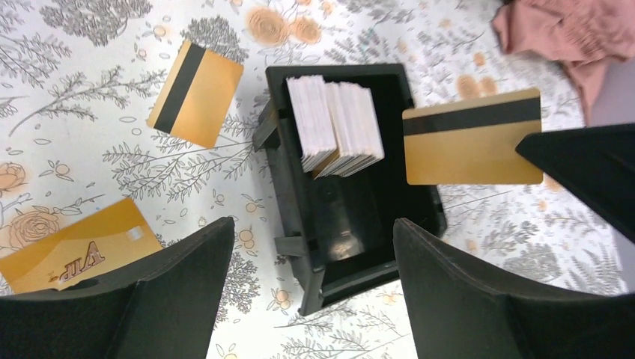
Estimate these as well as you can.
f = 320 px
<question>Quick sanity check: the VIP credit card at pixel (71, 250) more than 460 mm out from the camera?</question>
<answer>no</answer>
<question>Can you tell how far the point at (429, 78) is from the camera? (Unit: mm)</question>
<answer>Looks like 386 mm.</answer>
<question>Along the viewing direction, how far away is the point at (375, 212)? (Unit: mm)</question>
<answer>319 mm from the camera.</answer>
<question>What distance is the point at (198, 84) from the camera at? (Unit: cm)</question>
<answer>Close to 27.4 cm.</answer>
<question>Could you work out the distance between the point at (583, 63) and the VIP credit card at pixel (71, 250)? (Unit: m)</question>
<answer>Roughly 0.675 m.</answer>
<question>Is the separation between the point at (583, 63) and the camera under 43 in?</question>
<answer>yes</answer>
